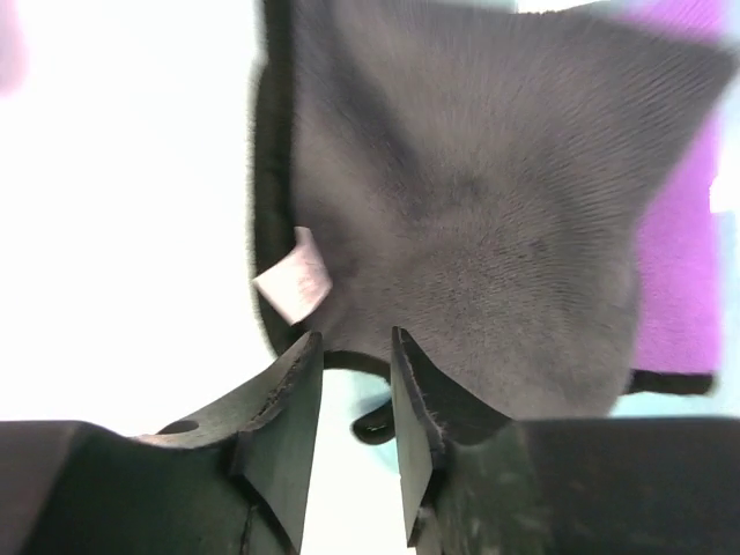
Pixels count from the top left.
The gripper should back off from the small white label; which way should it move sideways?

right

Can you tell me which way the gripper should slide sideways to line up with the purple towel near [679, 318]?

right

